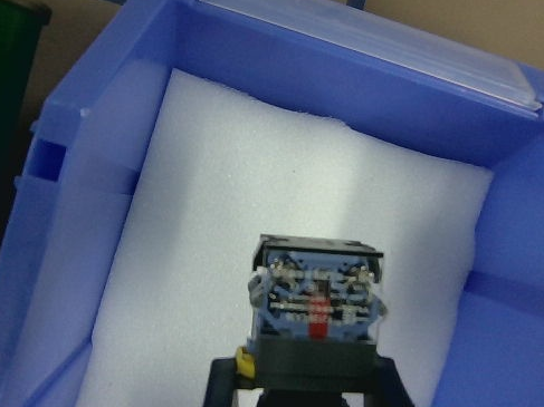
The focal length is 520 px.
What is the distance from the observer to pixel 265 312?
148 mm

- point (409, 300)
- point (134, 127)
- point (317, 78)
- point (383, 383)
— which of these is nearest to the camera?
point (383, 383)

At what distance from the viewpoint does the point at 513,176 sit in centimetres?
25.4

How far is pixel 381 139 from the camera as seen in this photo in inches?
10.58

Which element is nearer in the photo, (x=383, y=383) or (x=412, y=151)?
(x=383, y=383)

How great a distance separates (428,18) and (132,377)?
0.249 metres

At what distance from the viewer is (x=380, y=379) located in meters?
0.142

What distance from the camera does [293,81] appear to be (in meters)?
0.243

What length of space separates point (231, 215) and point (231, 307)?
45 mm

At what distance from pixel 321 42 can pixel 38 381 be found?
0.169 meters

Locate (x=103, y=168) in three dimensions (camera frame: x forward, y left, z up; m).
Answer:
(0.180, 0.059, 0.012)

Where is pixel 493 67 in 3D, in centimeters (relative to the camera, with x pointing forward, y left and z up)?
(24.3, -10.2, 6.3)

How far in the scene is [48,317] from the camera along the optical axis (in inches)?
6.38

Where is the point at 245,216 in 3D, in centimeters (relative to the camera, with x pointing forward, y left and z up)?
(25.3, 1.3, -0.7)

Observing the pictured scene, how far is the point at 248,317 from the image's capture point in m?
0.254

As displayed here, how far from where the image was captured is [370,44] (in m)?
0.225

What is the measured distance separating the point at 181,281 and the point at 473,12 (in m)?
0.222

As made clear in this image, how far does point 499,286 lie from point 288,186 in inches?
4.27

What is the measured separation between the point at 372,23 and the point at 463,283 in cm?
13.7

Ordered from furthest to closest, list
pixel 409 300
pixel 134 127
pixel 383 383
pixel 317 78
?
pixel 409 300 → pixel 317 78 → pixel 134 127 → pixel 383 383

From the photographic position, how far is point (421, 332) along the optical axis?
265 millimetres

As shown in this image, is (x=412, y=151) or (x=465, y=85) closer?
(x=465, y=85)

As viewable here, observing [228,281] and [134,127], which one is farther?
[228,281]
